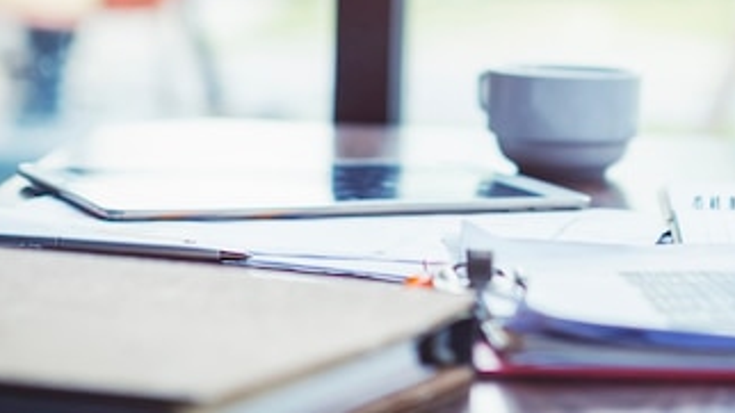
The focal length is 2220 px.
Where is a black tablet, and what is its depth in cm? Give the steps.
Position in the image: (297, 192)
Edge pixels: (19, 169), (585, 197)
Span in pixels = √((585 - 19)² + (197 - 169)²) = 567 px
Physical span ≈ 26.6 cm
Depth = focal length · physical span / span in pixels = 2220 · 26.6 / 567 = 104.1 cm
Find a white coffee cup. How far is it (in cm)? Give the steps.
Position in the image: (562, 117)
Edge pixels: (480, 103), (635, 124)
Span in pixels = √((635 - 480)² + (124 - 103)²) = 156 px
Physical span ≈ 7.9 cm
Depth = focal length · physical span / span in pixels = 2220 · 7.9 / 156 = 112.4 cm
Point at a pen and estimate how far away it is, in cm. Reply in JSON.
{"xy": [99, 245], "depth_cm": 88.0}
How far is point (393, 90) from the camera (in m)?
1.452
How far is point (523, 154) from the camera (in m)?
1.132
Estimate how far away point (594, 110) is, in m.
1.119
